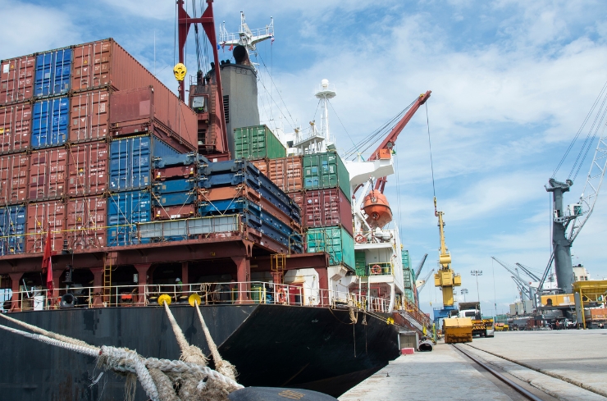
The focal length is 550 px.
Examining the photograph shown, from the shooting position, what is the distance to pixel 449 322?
45.4 meters

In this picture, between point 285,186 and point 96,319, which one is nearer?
point 96,319

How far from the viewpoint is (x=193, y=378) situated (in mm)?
7287

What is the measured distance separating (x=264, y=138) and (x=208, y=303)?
53.8ft

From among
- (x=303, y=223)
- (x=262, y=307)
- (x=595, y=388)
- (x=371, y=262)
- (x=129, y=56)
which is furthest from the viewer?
(x=371, y=262)

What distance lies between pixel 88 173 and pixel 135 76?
5.63m

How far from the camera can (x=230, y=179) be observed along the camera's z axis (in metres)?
19.4

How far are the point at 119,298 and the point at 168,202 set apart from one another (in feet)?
12.5

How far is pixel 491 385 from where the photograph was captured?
13.9m

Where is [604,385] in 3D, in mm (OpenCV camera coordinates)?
(6400, 3933, 12036)

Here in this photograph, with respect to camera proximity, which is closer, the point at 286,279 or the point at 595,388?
the point at 595,388

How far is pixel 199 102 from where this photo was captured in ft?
109

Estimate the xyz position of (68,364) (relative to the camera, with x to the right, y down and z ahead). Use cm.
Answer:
(-640, 446, 1489)

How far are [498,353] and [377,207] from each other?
14.2 m

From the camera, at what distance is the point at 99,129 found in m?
20.9

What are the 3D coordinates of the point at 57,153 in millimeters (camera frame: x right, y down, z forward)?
(-9599, -1829, 21109)

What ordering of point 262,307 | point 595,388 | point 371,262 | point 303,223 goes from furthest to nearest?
point 371,262
point 303,223
point 262,307
point 595,388

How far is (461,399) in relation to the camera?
37.9 ft

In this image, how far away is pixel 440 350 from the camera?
34699mm

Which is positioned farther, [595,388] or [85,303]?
[85,303]

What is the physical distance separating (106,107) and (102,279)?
276 inches

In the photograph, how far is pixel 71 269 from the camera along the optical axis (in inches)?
712

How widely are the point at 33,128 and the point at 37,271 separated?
648 cm
